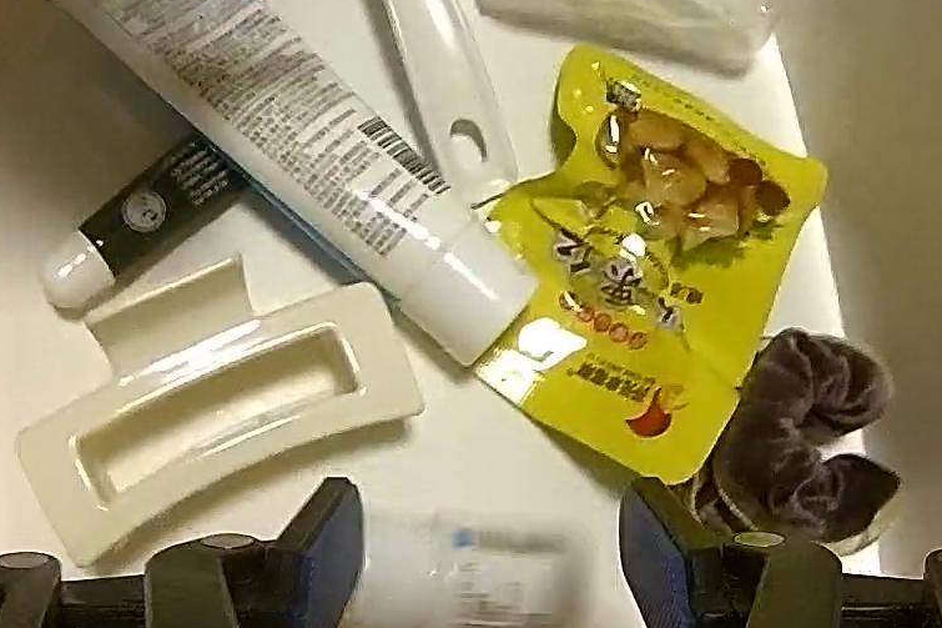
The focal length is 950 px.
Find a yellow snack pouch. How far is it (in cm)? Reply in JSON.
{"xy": [655, 262], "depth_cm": 21.2}
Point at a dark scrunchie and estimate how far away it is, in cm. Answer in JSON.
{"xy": [805, 425], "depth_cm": 19.3}
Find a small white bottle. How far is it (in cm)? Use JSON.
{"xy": [480, 587], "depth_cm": 19.3}
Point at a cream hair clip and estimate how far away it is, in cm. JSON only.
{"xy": [218, 425], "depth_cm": 18.9}
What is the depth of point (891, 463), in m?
0.209
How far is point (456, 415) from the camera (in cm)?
20.1
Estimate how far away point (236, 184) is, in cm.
20.1
